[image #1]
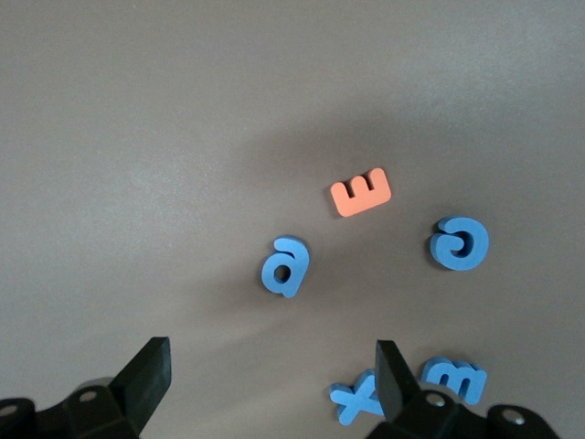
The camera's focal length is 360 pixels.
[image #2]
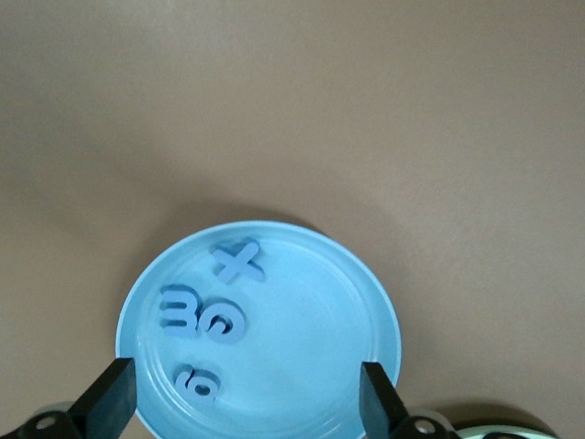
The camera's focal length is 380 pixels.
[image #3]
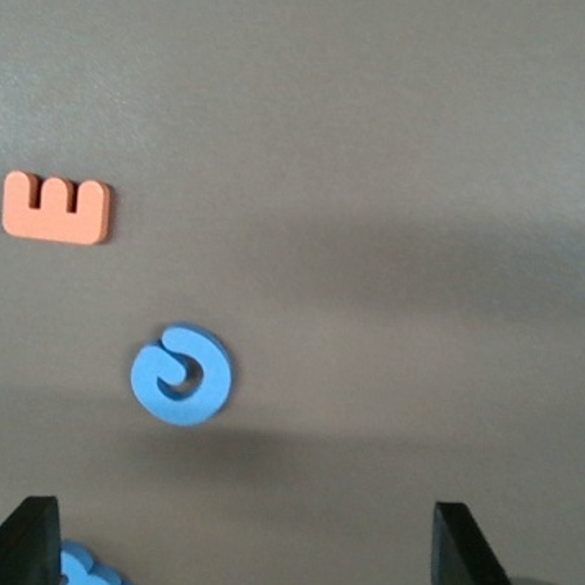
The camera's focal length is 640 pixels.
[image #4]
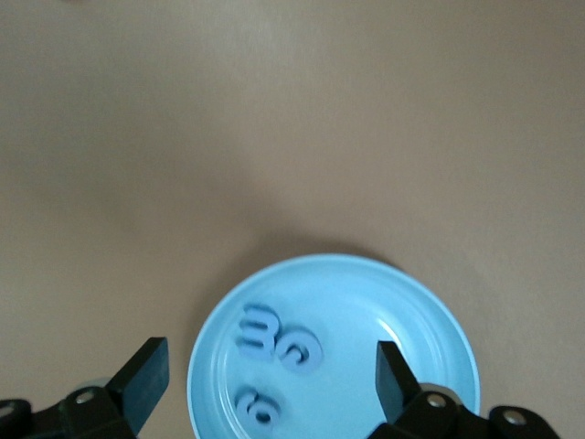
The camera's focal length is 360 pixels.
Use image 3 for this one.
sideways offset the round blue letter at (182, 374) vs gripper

left 24 mm

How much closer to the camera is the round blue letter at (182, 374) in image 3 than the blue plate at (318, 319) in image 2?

71 mm

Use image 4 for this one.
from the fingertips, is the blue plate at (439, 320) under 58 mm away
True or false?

false

